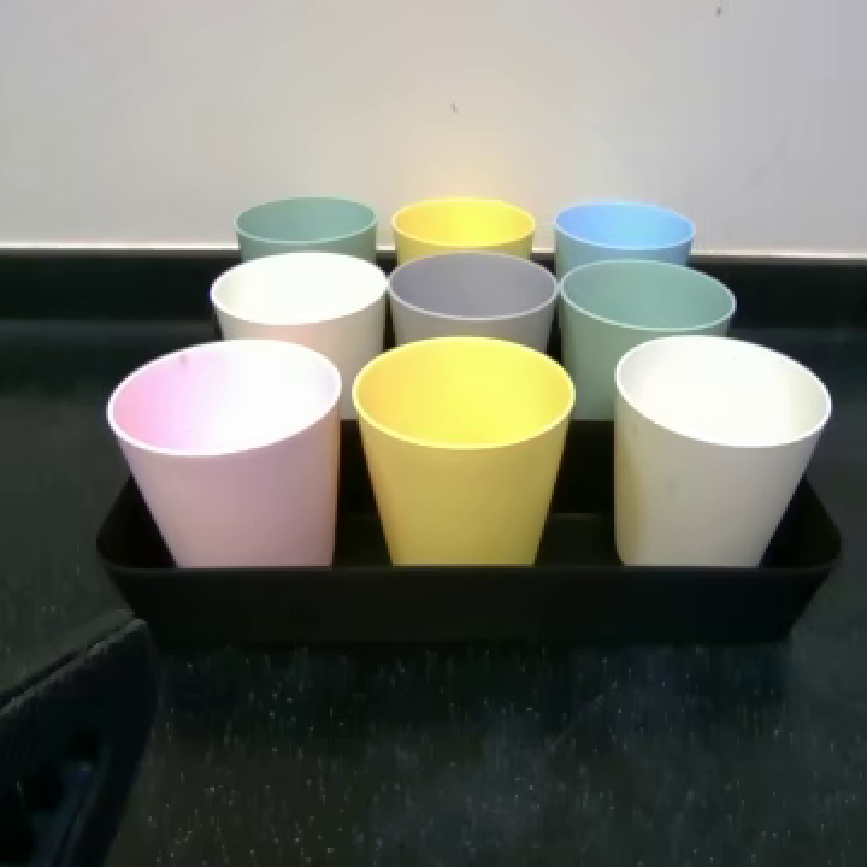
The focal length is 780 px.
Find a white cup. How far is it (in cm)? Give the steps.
Location: (723, 410)
Endpoints: (719, 564), (723, 337)
Apparent size = sqrt((723 - 719)^2 + (564 - 337)^2) = 227 px
Physical size: about 8.3 cm
Distance = focal length * physical size / apparent size = 780 * 8.3 / 227 = 28.5 cm
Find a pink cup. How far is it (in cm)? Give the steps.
Location: (225, 417)
Endpoints: (225, 343), (225, 564)
Apparent size = 564 - 343 = 221 px
Physical size: about 7.8 cm
Distance = focal length * physical size / apparent size = 780 * 7.8 / 221 = 27.5 cm
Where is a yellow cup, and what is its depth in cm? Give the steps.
Location: (466, 398)
Endpoints: (464, 338), (464, 562)
Apparent size = 562 - 338 = 224 px
Physical size: about 8.2 cm
Distance = focal length * physical size / apparent size = 780 * 8.2 / 224 = 28.6 cm
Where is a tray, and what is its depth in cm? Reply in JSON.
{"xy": [579, 598], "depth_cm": 26.4}
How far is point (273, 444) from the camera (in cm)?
23.4
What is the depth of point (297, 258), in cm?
35.6
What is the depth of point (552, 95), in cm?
43.0
